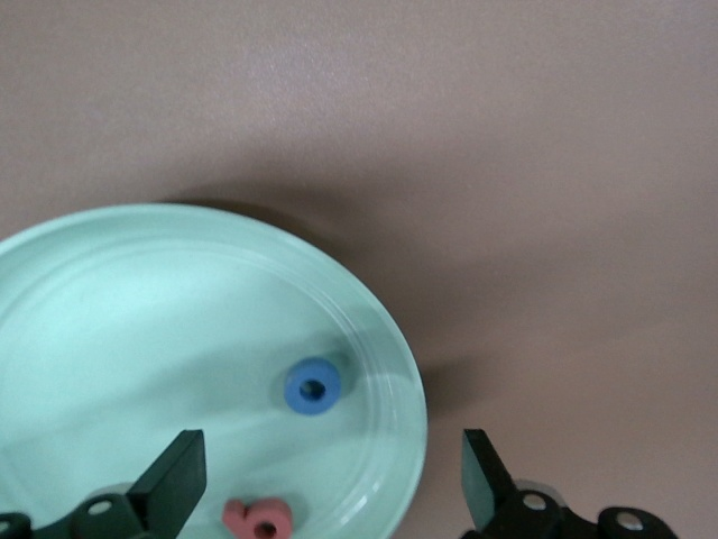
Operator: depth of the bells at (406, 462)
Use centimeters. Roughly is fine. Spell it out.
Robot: No bells in this image.
Operator: Find the distance between the green plate at (102, 338) and the camera. Use centimeters. Roughly is fine. Spell it out.
Robot: Seventeen centimetres.
